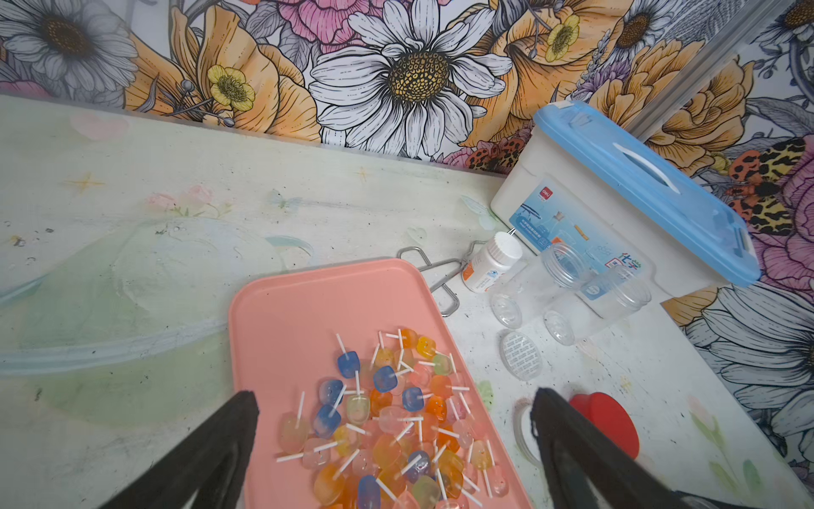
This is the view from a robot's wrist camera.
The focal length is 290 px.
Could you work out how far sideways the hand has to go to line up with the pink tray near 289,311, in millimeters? 112 millimeters left, approximately.
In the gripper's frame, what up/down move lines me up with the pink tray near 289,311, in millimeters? You'd move 102 millimeters down.
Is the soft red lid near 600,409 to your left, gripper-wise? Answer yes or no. No
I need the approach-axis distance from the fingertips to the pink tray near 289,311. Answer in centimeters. 17.3 centimeters.
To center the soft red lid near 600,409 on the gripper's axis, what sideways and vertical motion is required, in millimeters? Move 234 millimeters right and 218 millimeters down.
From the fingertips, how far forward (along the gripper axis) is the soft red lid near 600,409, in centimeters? Estimated 15.2 centimeters.
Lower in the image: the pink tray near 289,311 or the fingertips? In the image, the fingertips appear lower than the pink tray near 289,311.
